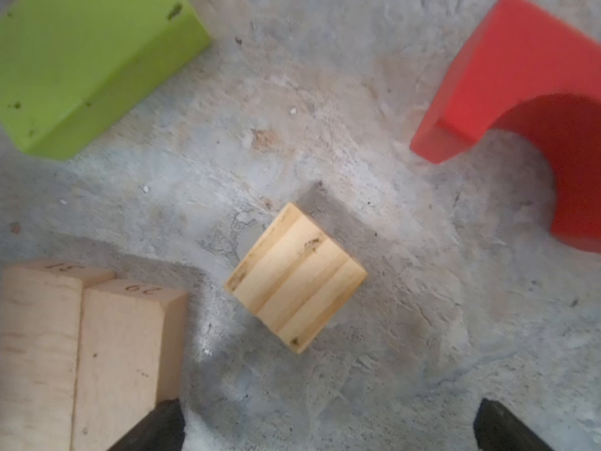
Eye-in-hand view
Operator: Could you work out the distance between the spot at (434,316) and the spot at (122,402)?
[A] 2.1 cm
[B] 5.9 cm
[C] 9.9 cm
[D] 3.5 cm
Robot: C
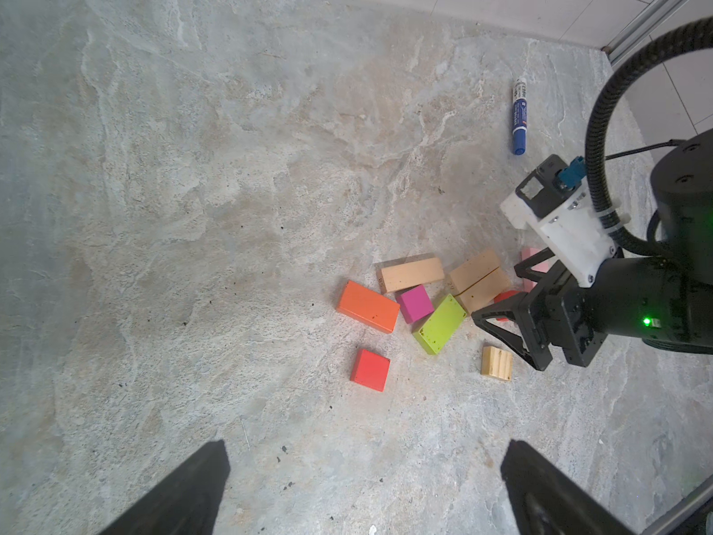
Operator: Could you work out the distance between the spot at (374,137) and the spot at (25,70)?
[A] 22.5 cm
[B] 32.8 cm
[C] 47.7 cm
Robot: B
